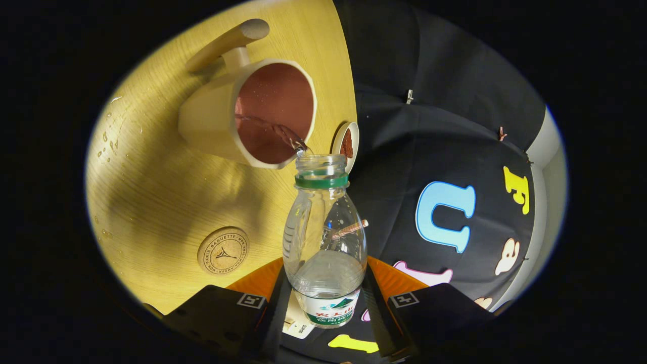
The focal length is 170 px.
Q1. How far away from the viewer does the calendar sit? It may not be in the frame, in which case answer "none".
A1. none

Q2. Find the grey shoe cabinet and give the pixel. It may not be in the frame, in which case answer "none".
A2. none

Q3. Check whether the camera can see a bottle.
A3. Yes

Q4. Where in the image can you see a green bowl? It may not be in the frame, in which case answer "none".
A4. none

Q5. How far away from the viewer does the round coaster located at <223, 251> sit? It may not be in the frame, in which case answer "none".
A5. Around 199 mm

